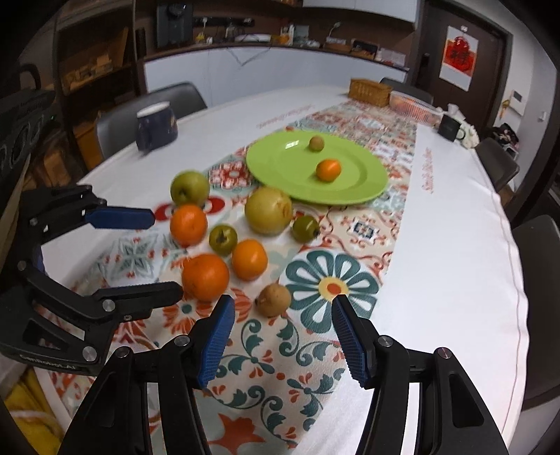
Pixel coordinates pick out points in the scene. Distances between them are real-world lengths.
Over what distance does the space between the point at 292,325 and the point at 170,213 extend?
20.0 cm

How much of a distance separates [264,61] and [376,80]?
966 mm

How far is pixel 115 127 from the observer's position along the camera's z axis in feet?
1.25

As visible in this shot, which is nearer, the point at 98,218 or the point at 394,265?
the point at 98,218

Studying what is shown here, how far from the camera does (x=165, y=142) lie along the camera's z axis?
0.37 meters

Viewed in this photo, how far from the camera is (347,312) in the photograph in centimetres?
10.0

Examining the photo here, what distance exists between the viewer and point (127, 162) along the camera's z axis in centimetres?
34.4

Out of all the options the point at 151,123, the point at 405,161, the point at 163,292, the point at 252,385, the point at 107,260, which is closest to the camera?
the point at 163,292

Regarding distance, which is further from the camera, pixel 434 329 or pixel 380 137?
pixel 380 137

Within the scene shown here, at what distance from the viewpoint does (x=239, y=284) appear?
0.630 ft

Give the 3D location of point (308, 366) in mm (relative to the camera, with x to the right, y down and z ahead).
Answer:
(19, 98, 148)

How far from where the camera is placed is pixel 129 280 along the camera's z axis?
0.599ft

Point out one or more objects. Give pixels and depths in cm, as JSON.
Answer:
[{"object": "green apple", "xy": [190, 188], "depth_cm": 22.1}, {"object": "small brownish-green fruit", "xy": [316, 142], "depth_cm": 33.7}, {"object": "black mug", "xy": [450, 128], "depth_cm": 55.4}, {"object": "green plate", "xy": [280, 168], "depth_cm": 30.7}, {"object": "brown kiwi", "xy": [274, 299], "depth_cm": 16.1}, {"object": "small orange", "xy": [328, 170], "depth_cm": 27.2}]

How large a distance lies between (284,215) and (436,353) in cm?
16.8

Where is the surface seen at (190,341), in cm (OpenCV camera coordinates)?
(-3.8, 4.1, 7.6)

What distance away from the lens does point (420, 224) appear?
0.26m

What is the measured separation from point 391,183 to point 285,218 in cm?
21.9

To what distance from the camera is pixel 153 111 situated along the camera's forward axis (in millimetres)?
335
